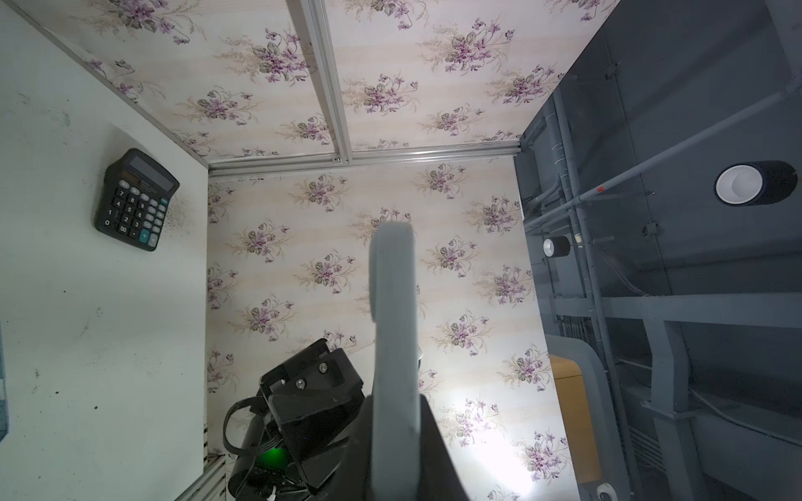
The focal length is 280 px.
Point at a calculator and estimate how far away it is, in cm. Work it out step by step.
Location: (140, 186)
Opposite edges: (120, 240), (150, 157)
Span in pixels = sqrt((150 - 120)^2 + (240 - 157)^2) = 88 px
Real span: about 14.9 cm
Distance = focal length * real span / span in pixels = 280 * 14.9 / 88 = 47.4 cm
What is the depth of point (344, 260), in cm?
85.1
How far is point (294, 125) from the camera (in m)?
0.733
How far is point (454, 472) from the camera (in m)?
0.062
